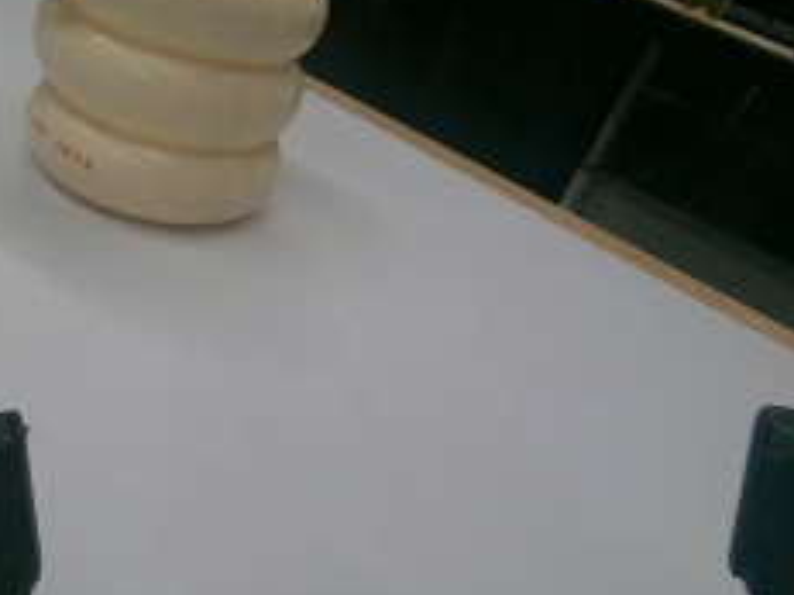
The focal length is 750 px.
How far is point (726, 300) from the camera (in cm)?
48.1
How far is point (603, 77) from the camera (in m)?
1.83
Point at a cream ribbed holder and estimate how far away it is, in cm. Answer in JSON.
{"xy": [166, 101], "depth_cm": 25.6}
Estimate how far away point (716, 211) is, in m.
1.63
